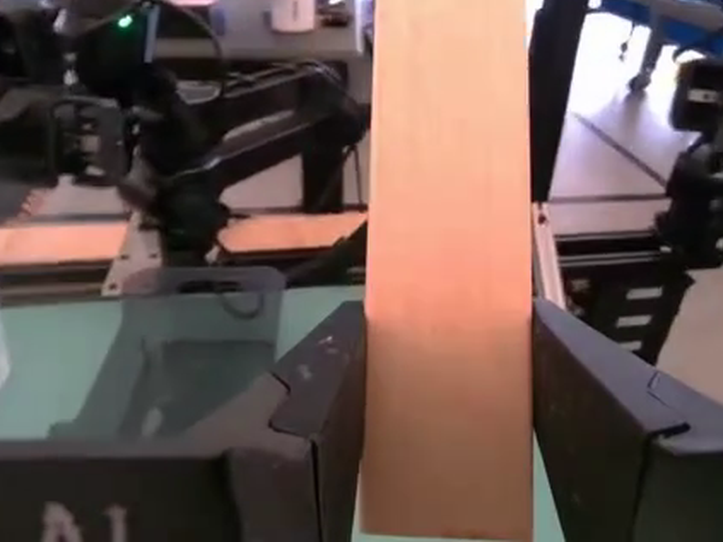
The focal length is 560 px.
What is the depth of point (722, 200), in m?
0.578
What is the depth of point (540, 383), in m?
0.091
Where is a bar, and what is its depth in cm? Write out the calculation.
Position in the image: (446, 168)
Edge pixels: (368, 234), (530, 234)
Size in pixels = 530 - 368 = 162 px
Actual size ~ 3.0 cm
Depth = focal length * actual size / size in pixels = 560 * 3.0 / 162 = 10.4 cm
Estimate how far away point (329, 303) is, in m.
0.567
